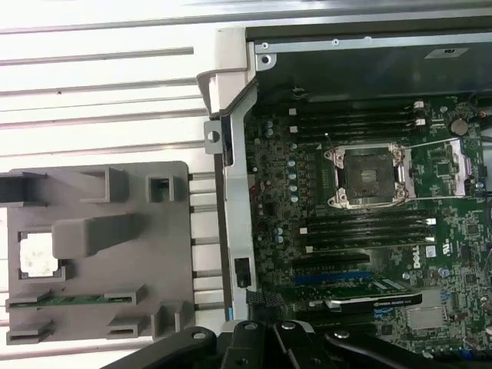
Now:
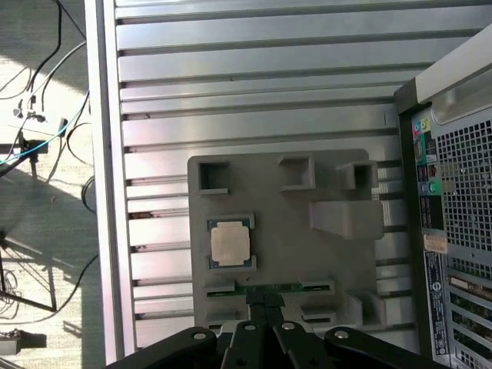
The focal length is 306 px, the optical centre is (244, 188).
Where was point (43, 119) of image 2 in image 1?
out of view
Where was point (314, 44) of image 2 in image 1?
[137, 58]
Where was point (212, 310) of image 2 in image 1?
[28, 320]
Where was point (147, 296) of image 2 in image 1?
out of view
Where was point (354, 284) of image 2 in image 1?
[168, 295]
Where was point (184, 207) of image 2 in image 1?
[5, 218]
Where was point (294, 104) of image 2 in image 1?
[116, 117]
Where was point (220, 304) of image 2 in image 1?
[34, 314]
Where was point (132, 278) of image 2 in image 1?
out of view
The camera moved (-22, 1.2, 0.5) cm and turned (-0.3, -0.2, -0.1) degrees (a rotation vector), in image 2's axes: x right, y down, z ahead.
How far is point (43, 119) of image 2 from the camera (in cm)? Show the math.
Match in image 1: out of view, so can't triangulate
Depth by eye: about 116.9 cm
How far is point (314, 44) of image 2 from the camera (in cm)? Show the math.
Match in image 1: (137, 58)
Lens distortion: small
With the camera's turn undone = (137, 58) rotated by (0.3, 0.2, 0.1) degrees = (138, 56)
Shift in x = 138 - 314 = -176 px
Pixels from centre = 138 - 244 = -106 px
Depth = (focal length * move right - pixels from centre * move ahead) / shift = (306 * (-22) - (-106) * 0.5) / (-176) = (-6732 - (-53)) / (-176) = -6679 / (-176) = 37.9 cm
